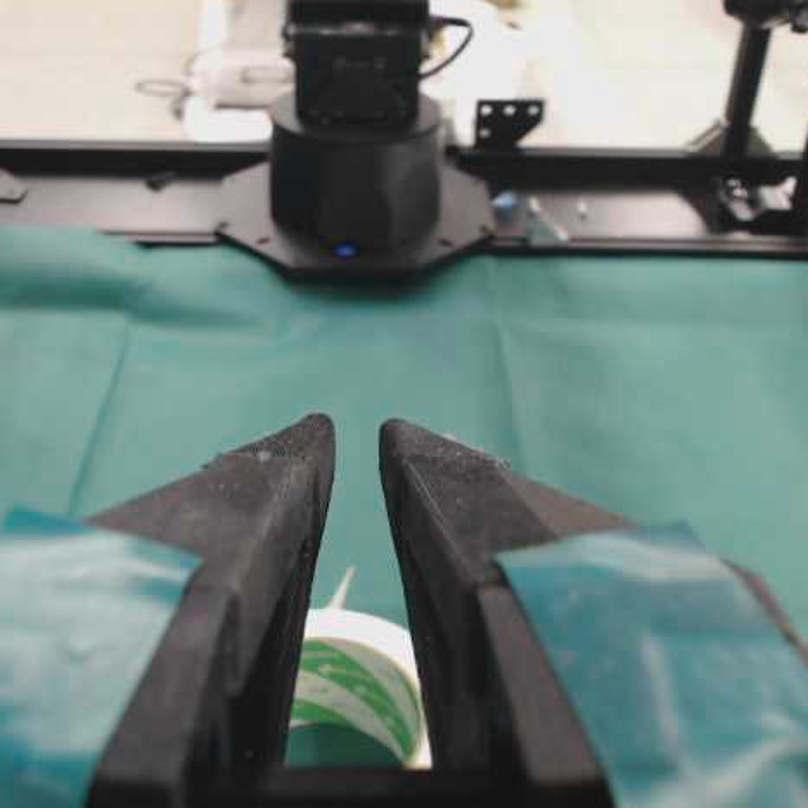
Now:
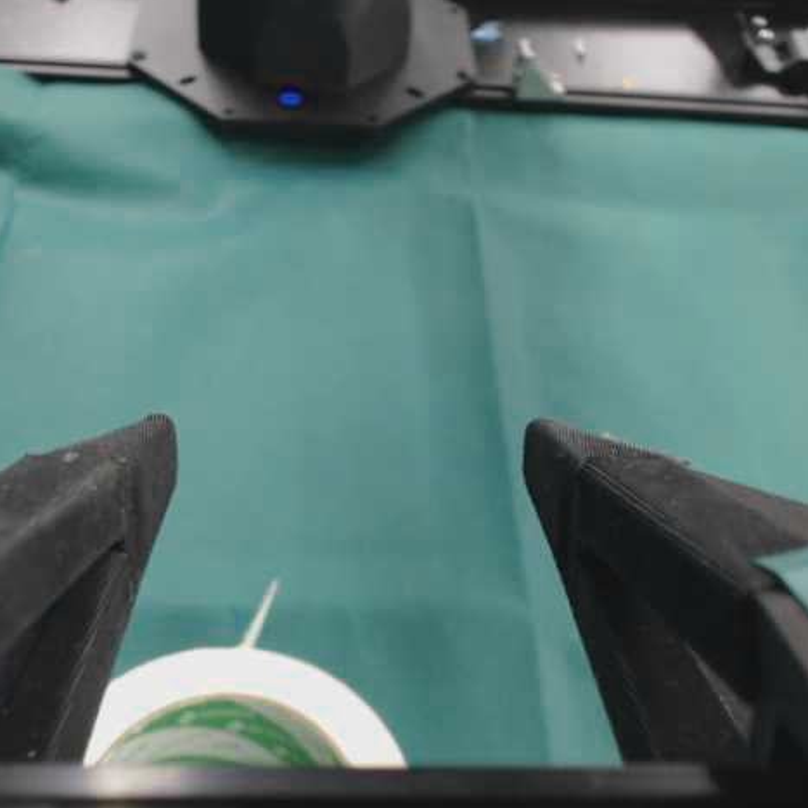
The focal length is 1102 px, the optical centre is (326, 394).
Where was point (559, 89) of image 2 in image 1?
[564, 237]
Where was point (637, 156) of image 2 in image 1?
[631, 286]
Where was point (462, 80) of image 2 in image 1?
[484, 233]
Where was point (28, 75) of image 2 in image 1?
[135, 243]
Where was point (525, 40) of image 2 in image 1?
[533, 200]
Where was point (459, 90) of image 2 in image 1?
[482, 241]
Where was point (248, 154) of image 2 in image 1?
[313, 294]
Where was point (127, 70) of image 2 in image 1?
[214, 236]
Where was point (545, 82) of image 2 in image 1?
[552, 232]
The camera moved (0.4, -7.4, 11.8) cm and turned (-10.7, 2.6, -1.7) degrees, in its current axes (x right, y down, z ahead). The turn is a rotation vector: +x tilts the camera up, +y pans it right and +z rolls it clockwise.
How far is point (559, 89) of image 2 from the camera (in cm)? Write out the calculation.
Same point in image 1: (564, 237)
Lens distortion: small
With the camera's turn undone = (564, 237) rotated by (10.7, -2.6, 1.7) degrees = (529, 28)
Disparity in y = 28 - 89 = -61 px
Pixels from centre = 28 - 394 = -366 px
Depth = (focal length * move down - pixels from centre * move ahead) / disparity = (1102 * (-7.4) - (-366) * 11.8) / (-61) = (-8154.8 - (-4318.8)) / (-61) = -3836 / (-61) = 62.9 cm
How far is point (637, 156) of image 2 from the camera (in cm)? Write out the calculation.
Same point in image 1: (631, 286)
Lens distortion: small
With the camera's turn undone = (631, 286) rotated by (10.7, -2.6, 1.7) degrees = (594, 83)
Disparity in y = 83 - 156 = -73 px
Pixels from centre = 83 - 394 = -311 px
Depth = (focal length * move down - pixels from centre * move ahead) / disparity = (1102 * (-7.4) - (-311) * 11.8) / (-73) = (-8154.8 - (-3669.8)) / (-73) = -4485 / (-73) = 61.4 cm
